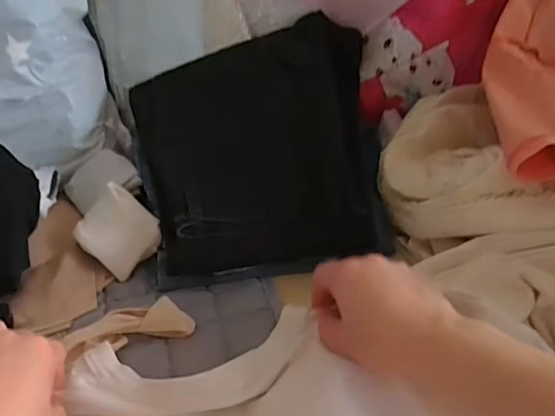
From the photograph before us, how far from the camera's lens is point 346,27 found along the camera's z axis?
612mm

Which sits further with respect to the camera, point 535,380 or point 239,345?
point 239,345

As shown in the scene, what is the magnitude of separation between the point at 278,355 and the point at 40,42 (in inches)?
15.41

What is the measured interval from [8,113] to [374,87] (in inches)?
15.86

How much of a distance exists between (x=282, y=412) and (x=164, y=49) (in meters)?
0.49

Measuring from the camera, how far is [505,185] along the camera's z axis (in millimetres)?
450

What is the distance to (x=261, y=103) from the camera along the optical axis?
54.9 centimetres

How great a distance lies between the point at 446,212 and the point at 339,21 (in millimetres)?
269

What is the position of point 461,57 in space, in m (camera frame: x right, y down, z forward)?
(0.197, -0.163, 0.603)

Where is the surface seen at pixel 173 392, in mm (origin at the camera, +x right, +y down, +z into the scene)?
(-78, 140, 373)

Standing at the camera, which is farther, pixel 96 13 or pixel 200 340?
pixel 96 13

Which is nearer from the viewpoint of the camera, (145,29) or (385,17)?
(385,17)

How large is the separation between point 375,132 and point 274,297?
24.4 cm

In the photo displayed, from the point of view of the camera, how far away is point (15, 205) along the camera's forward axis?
1.477ft

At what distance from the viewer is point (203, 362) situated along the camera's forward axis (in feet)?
1.33

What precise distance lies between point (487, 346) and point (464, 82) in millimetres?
389

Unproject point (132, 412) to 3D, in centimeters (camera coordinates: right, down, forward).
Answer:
(-10.6, 15.0, 35.9)

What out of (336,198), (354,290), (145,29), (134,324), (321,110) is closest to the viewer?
(354,290)

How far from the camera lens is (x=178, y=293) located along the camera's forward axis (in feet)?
1.51

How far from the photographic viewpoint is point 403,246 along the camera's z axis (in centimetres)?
51.8

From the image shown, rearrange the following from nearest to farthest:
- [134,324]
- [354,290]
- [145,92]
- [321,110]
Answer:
1. [354,290]
2. [134,324]
3. [321,110]
4. [145,92]

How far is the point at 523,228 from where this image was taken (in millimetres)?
435

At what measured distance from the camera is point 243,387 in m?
0.38
